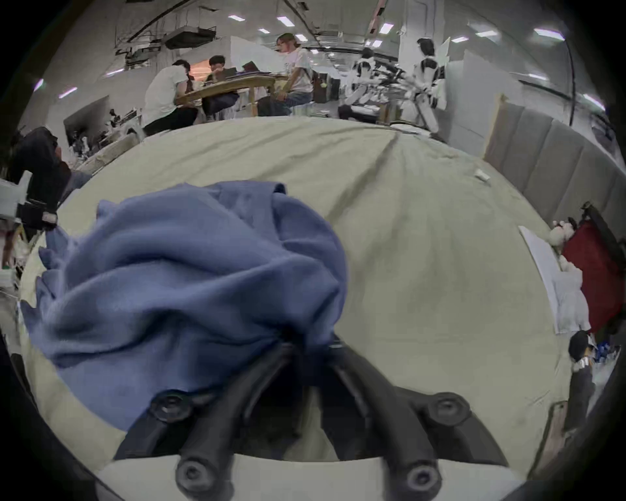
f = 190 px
**So how far away from us is the spot at 454,162 in this picture in m? Use a full sentence.**
From the lens, the spot at 454,162 is about 0.393 meters away.

**So how far away from us is the spot at 398,147 in this picture in m? Use a full sentence.**
From the lens, the spot at 398,147 is about 0.388 meters away.

**So how far away from us is the spot at 233,162 in this picture in m? Use a full sentence.**
From the lens, the spot at 233,162 is about 0.276 meters away.

**So how far away from us is the spot at 270,179 in this picture in m? Use a full sentence.**
From the lens, the spot at 270,179 is about 0.230 meters away.

**So how far away from us is the spot at 311,91 in this picture in m? Use a full sentence.**
From the lens, the spot at 311,91 is about 1.526 meters away.

**So how far away from us is the spot at 378,256 in this picture in m? Use a full sentence.**
From the lens, the spot at 378,256 is about 0.151 meters away.

**Estimate depth: the spot at 318,125. [m] Use a full sentence.**
The distance between the lens and the spot at 318,125 is 0.496 meters.

